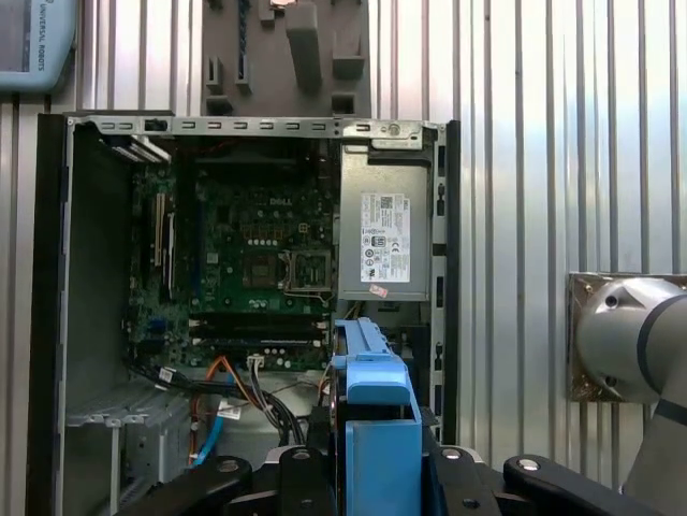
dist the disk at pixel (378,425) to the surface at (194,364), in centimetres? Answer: 43.6 centimetres
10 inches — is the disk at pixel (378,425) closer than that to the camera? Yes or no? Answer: yes
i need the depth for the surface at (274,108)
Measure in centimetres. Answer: 52.7 centimetres
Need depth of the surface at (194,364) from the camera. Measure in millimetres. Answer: 506 millimetres
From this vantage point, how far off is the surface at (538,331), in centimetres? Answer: 53.3 centimetres
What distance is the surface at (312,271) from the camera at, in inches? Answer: 19.9 inches
